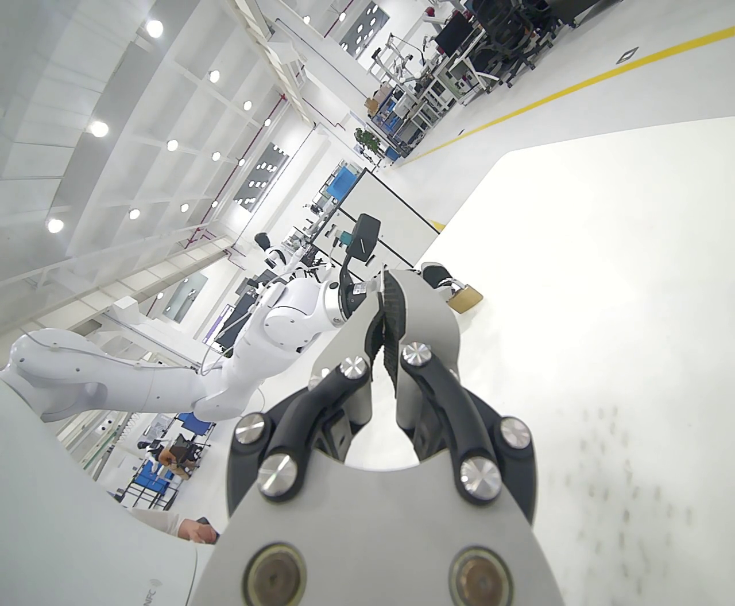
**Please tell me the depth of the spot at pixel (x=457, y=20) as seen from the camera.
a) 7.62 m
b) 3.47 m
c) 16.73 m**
b)

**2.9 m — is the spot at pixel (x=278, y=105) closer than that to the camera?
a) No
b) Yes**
a)

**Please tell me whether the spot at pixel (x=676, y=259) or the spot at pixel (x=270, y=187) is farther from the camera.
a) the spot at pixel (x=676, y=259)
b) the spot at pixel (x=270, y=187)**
b)

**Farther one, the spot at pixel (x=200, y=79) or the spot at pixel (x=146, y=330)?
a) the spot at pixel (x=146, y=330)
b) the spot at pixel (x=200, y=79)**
a)

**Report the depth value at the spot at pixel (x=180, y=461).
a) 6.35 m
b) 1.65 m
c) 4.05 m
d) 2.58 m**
c)

